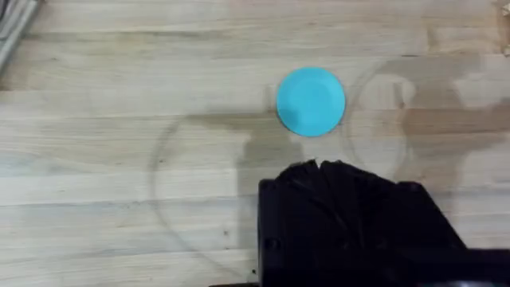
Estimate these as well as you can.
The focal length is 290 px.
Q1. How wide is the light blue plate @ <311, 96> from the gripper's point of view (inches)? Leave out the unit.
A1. 4.6

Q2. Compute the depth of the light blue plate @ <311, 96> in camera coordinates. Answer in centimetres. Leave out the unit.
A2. 48.7

